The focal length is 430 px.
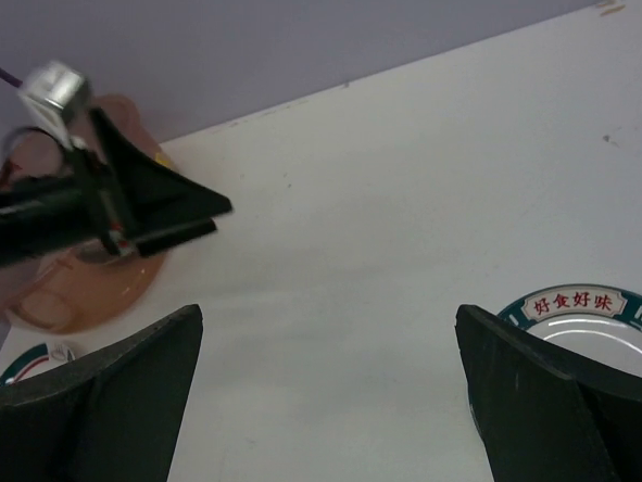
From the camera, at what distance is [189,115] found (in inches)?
33.46

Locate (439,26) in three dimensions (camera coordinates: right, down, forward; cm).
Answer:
(18.4, -33.3, 66.1)

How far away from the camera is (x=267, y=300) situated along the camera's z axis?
572 millimetres

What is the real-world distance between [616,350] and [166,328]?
0.404 m

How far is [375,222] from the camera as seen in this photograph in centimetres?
56.4

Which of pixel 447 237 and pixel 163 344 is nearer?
pixel 163 344

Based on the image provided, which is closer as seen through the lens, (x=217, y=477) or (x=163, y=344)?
(x=163, y=344)

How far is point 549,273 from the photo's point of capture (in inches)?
17.07

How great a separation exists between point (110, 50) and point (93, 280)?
39.7cm

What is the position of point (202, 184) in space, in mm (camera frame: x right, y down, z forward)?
(-212, -102, 772)

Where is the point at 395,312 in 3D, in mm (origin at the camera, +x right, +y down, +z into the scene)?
(85, 81, 484)

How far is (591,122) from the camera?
50.7cm

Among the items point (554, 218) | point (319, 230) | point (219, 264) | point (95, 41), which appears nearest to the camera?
point (554, 218)

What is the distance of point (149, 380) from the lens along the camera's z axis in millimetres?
108

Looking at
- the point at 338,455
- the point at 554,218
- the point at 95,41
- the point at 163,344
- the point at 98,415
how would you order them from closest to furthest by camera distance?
1. the point at 98,415
2. the point at 163,344
3. the point at 338,455
4. the point at 554,218
5. the point at 95,41

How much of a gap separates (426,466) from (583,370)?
14.11 inches

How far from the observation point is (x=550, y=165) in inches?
19.65

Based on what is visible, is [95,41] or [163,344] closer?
[163,344]

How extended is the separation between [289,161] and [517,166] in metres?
0.349

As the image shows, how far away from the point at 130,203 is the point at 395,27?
0.528 metres

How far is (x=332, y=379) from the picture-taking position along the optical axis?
47.3cm

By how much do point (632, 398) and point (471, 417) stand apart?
0.371 meters

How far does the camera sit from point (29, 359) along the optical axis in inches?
27.19
